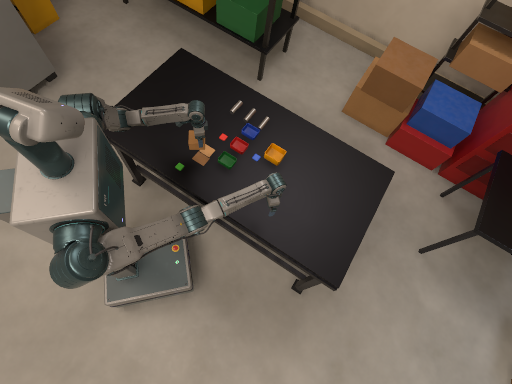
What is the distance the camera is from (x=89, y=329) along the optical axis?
190.0 cm

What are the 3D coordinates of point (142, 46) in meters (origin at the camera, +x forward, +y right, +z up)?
(2.917, -1.127, 1.445)

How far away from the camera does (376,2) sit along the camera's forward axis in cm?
290.8

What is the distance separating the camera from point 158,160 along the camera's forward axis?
63.74 inches

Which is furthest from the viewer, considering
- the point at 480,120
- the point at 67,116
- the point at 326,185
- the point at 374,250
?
the point at 480,120

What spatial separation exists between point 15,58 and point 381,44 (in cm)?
333.9

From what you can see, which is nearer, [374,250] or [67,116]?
[67,116]

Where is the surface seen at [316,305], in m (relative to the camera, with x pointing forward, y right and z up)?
(2.117, 0.436, -0.818)

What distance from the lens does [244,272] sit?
2.15m

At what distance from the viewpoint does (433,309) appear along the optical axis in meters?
2.20

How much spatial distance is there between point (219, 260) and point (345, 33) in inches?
108.20

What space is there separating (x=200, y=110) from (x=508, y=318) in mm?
2708

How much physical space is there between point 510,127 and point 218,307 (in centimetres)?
237.3

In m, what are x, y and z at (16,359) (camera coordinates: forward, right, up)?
(1.794, -1.462, -1.023)

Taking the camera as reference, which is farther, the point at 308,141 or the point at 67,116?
the point at 308,141

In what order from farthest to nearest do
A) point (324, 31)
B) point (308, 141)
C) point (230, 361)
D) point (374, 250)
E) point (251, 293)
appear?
1. point (324, 31)
2. point (374, 250)
3. point (251, 293)
4. point (230, 361)
5. point (308, 141)

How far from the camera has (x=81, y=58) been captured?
2773mm

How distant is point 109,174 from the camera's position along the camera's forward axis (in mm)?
866

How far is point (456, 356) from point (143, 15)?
4117 millimetres

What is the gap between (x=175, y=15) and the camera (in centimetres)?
314.5

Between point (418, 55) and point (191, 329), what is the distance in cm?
270.2

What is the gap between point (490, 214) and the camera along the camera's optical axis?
1.81m

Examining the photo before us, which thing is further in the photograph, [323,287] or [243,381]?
[323,287]
